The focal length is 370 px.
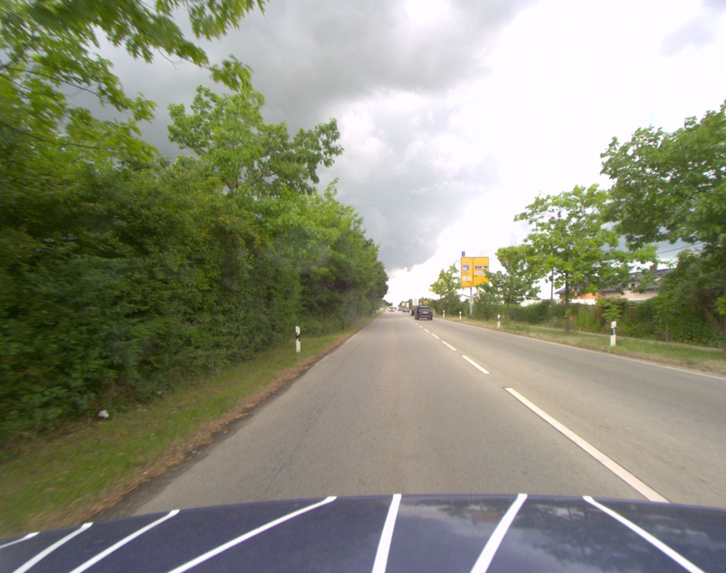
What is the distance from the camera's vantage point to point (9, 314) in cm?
449

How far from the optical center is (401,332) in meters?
21.9

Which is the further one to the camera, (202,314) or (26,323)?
(202,314)

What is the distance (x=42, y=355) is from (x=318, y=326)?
1512 centimetres

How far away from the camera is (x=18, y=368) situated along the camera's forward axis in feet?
14.4

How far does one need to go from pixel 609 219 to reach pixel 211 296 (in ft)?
36.1

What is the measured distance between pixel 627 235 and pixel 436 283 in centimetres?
4278

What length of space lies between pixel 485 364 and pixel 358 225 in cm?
1295

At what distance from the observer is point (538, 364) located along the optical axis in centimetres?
972

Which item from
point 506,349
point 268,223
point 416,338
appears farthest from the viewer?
point 416,338

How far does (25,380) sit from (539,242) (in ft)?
59.6

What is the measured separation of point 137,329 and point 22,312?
1.72 meters

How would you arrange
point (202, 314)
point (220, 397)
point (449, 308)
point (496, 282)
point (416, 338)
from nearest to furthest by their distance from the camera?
point (220, 397) → point (202, 314) → point (416, 338) → point (496, 282) → point (449, 308)

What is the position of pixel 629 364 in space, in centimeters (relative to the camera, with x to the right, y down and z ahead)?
(757, 221, 964)

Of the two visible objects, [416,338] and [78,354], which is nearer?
[78,354]

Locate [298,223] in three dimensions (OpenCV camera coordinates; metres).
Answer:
(-1.86, -1.86, 11.53)

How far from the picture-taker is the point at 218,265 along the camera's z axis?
8.70 metres

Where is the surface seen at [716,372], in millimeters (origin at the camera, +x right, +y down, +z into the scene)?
(8358, 2014, 7828)

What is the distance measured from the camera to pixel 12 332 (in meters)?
4.42

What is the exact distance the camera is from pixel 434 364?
10.1 m

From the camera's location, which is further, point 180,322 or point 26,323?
point 180,322

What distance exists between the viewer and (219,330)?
29.6 feet

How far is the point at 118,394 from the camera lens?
602 cm
